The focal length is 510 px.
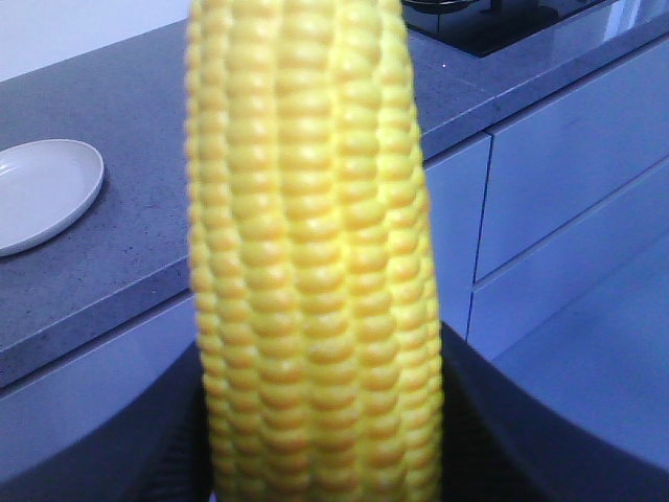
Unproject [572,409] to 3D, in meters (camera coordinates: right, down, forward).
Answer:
(0.592, 0.409, 1.219)

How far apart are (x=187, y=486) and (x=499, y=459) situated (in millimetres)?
40

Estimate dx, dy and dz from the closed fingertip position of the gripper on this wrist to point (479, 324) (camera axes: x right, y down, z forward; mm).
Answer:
(326, 155, 937)

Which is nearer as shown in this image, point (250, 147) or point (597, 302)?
point (250, 147)

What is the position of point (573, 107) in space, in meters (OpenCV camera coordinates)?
(0.392, -0.196, 0.799)

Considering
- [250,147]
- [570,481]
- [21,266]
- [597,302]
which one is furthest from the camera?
[597,302]

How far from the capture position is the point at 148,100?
0.779 m

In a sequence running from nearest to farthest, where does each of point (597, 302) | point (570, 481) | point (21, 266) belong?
point (570, 481) < point (21, 266) < point (597, 302)

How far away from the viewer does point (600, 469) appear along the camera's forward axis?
64mm

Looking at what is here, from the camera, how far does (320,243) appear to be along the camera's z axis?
8.7cm

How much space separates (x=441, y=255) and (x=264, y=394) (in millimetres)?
766

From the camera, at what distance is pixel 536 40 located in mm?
791

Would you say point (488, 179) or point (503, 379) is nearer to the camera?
point (503, 379)

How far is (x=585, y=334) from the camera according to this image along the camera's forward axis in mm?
1356

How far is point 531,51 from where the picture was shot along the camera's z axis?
76.9 centimetres

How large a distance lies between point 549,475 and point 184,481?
0.044 metres

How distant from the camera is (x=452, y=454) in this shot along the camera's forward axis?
7.7 centimetres

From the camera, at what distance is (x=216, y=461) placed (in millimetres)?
80

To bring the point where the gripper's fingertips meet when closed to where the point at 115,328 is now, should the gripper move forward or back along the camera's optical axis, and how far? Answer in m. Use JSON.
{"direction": "forward", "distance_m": 0.419}

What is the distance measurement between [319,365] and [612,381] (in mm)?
1405

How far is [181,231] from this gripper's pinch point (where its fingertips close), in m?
0.452

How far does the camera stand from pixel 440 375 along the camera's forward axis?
94mm

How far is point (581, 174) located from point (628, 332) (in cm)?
63.8

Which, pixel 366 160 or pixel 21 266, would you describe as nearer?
pixel 366 160

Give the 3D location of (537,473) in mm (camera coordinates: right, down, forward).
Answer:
(26, 29, 63)

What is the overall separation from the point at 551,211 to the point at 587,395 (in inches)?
21.78

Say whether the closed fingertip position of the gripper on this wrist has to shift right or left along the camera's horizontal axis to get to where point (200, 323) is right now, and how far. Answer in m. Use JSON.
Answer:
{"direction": "left", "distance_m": 0.022}
